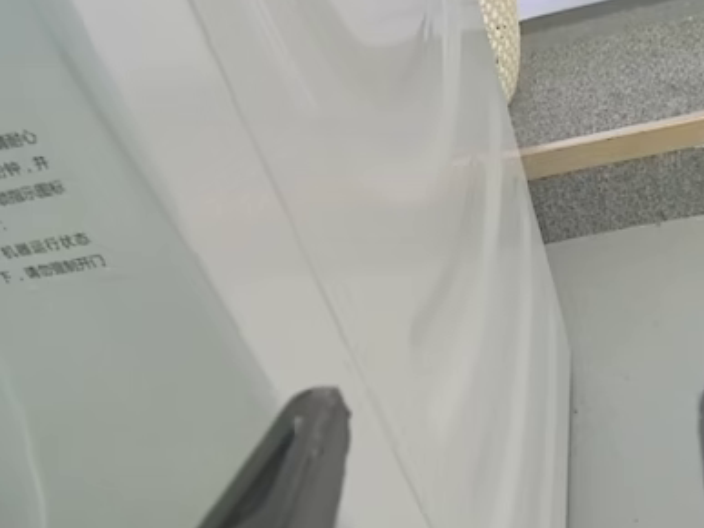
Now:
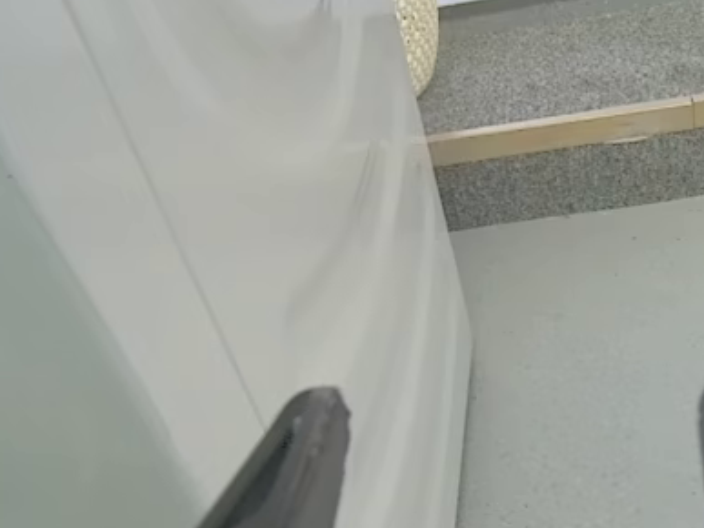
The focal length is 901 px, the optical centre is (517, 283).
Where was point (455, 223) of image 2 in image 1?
[549, 235]
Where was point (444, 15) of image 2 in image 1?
[525, 29]
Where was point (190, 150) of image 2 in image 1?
[318, 179]
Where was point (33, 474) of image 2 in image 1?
[183, 507]
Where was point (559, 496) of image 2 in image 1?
[671, 509]
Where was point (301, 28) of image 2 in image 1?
[407, 51]
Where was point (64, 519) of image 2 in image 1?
out of view
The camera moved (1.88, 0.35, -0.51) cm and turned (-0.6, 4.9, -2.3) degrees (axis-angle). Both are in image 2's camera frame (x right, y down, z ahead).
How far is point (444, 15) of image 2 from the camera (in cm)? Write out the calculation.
In image 1: (525, 29)
Lens distortion: small
Without the rotation = (525, 29) rotated by (0.6, -4.9, 2.3) degrees = (458, 17)
Shift in x = 458 - 444 = 14 px
Pixels from centre = 458 - 517 = -59 px
Depth = (focal length × move right - pixels from centre × move ahead) / shift = (901 × 1.88 - (-59) × (-0.51)) / 14 = (1693.88 - 30.09) / 14 = 1663.79 / 14 = 118.8 cm
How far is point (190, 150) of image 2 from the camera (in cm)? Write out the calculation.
In image 1: (318, 179)
Lens distortion: small
Without the rotation = (318, 179) rotated by (0.6, -4.9, 2.3) degrees = (240, 157)
Shift in x = 240 - 190 = 50 px
Pixels from centre = 240 - 517 = -277 px
Depth = (focal length × move right - pixels from centre × move ahead) / shift = (901 × 1.88 - (-277) × (-0.51)) / 50 = (1693.88 - 141.27) / 50 = 1552.61 / 50 = 31.1 cm
